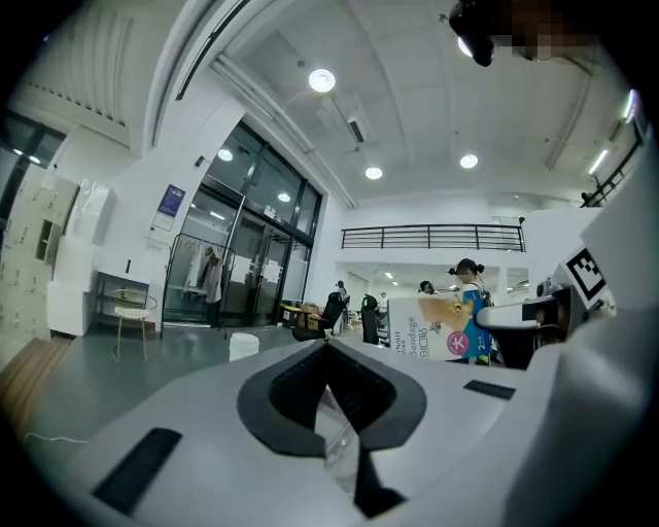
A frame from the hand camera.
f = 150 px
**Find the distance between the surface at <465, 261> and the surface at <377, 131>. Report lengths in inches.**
151.2 in.

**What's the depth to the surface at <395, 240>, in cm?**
463.6 cm.

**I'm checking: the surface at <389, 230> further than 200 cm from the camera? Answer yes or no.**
Yes.

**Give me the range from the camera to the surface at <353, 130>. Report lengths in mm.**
2704 mm.

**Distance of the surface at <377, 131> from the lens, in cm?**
309.1 cm.

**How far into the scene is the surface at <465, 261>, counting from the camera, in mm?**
1201 mm.

